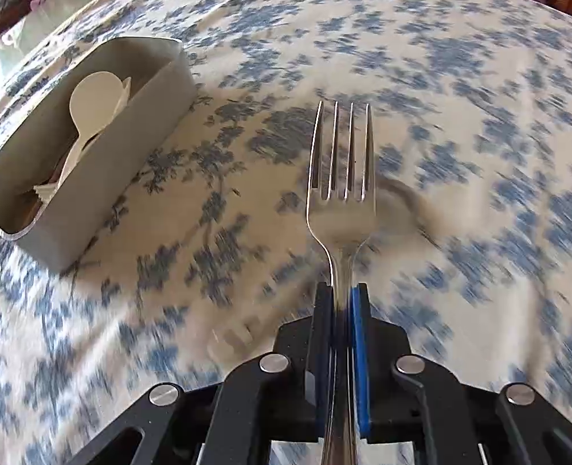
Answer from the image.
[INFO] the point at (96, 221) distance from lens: 23.6 cm
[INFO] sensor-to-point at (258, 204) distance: 23.4 cm
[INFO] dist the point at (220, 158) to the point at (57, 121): 18.2 cm
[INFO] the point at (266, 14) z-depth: 37.1 cm
